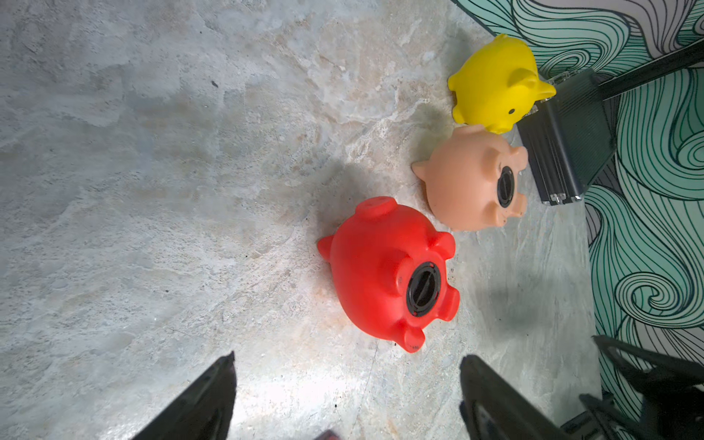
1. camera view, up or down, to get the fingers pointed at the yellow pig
Should be up.
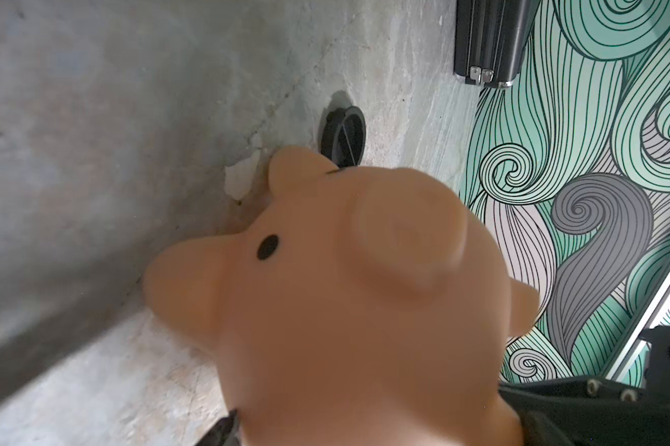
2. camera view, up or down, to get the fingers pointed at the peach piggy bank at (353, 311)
Should be up.
